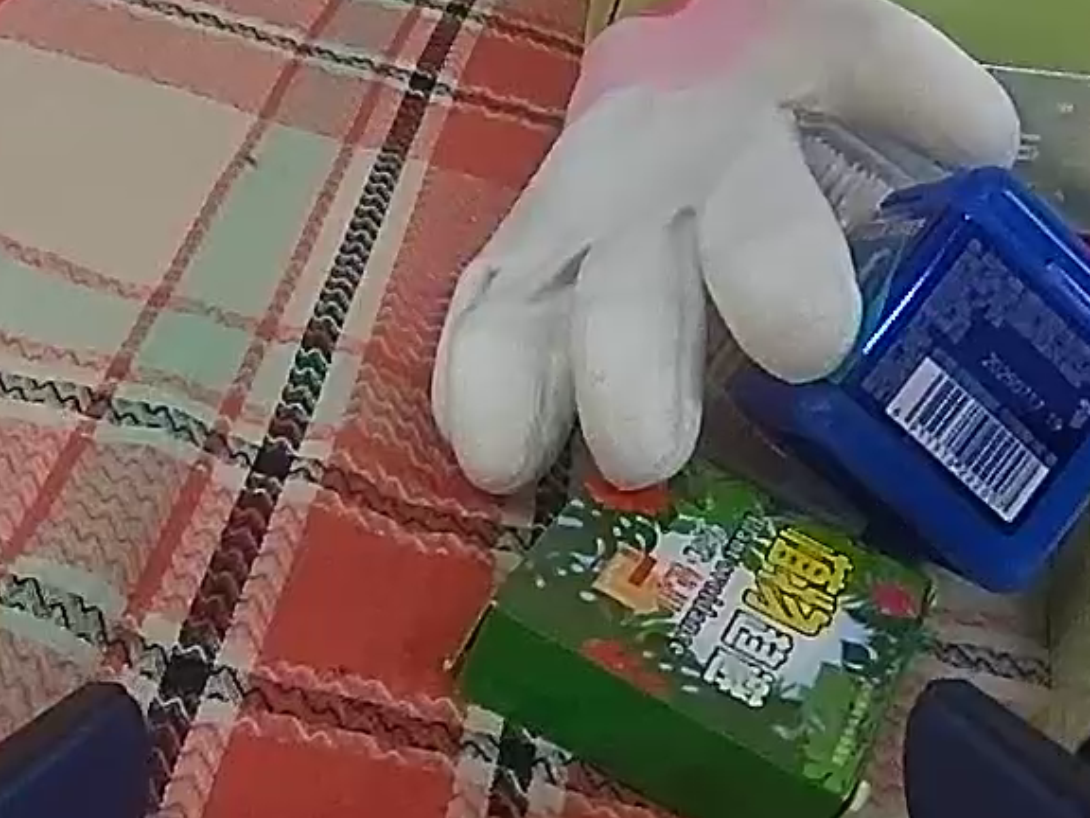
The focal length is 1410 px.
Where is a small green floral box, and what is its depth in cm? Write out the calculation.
Pixel: (716, 650)
Edges: (528, 554), (877, 732)
Span in pixels = √((877 - 528)² + (732 - 554)²) = 392 px
Actual span ≈ 6.0 cm
Depth = focal length · actual span / span in pixels = 1410 · 6.0 / 392 = 21.6 cm
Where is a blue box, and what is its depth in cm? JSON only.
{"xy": [1011, 368], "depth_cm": 22.7}
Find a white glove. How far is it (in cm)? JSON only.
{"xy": [591, 334], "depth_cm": 25.1}
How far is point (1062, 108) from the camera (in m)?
0.308
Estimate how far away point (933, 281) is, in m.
0.226
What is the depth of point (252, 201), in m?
0.308
